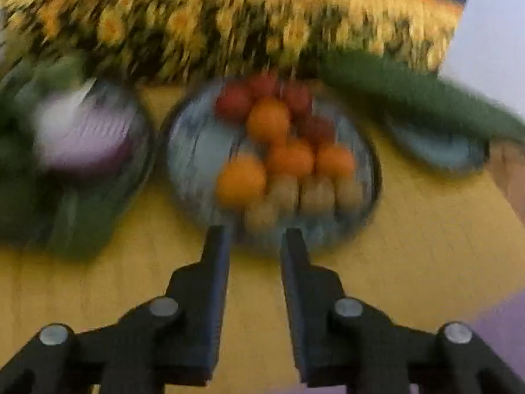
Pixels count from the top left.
Q: I'm curious, is the orange seen at (242,178) wider than 20 millimeters? Return a boolean.
A: true
Q: the move from the fruit plate seen at (197,143) to the orange seen at (242,178) in camera left/right, up/down, forward/back? (Unit: mm) Use signs: + is right and up and forward.
A: [+37, -23, -47]
